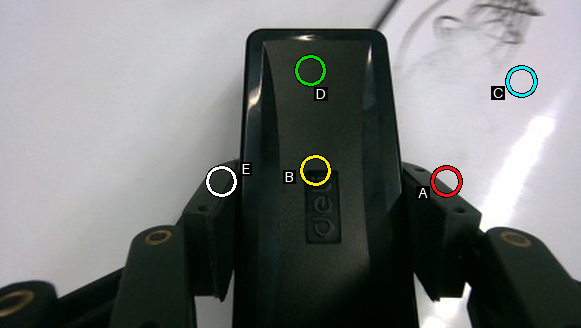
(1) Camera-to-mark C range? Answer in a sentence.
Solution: Along the camera's viewing axis, mark C is 12.4cm out.
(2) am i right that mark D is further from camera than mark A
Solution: No.
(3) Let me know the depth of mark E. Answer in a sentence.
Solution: The distance between the lens and mark E is 8.0cm.
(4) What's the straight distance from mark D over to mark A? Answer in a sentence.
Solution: The straight-line distance between mark D and mark A is 7.1cm.
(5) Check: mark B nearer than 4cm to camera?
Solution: No.
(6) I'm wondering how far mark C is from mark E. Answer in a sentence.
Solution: Mark E and mark C are 13.0cm apart.
